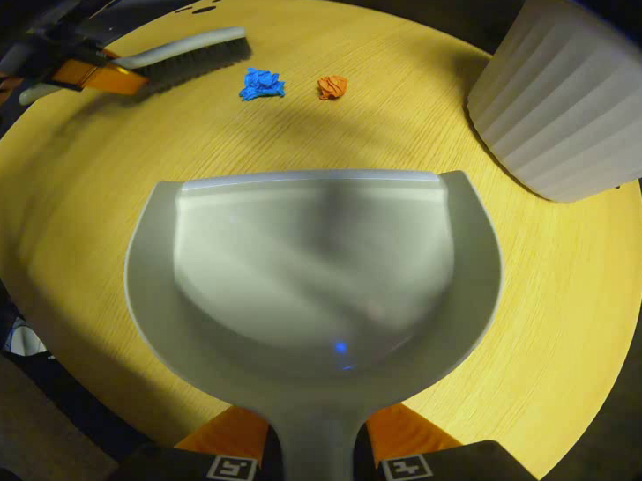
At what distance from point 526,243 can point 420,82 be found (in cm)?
22.8

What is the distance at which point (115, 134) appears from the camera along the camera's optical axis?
229 millimetres

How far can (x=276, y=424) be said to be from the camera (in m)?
0.089

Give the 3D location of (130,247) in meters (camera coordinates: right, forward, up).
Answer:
(-0.108, 0.134, -0.002)

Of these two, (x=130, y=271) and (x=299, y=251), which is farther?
(x=299, y=251)

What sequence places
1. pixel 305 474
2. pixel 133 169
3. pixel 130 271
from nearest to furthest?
pixel 305 474, pixel 130 271, pixel 133 169

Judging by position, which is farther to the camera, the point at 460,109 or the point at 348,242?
the point at 460,109

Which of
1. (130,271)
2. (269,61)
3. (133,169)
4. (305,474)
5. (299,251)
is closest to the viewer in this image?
(305,474)

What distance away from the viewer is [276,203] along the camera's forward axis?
0.577 ft

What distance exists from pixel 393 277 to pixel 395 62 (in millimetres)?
302

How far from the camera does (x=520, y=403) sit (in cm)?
16.0

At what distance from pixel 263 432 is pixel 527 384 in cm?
23.0

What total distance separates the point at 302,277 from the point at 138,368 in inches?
6.23

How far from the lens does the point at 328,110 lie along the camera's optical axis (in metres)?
0.240

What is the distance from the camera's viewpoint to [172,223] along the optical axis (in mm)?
170

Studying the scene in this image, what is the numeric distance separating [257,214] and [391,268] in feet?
0.299

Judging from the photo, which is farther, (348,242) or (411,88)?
(411,88)

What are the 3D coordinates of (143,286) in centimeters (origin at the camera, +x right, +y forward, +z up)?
(-9.9, 13.2, -2.7)

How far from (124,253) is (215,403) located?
0.503ft

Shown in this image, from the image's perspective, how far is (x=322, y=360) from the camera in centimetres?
14.3

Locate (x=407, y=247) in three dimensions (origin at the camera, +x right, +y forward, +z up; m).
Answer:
(0.053, 0.167, -0.005)

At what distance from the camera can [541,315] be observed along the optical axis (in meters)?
0.186

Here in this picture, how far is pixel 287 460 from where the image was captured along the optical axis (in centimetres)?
7.1
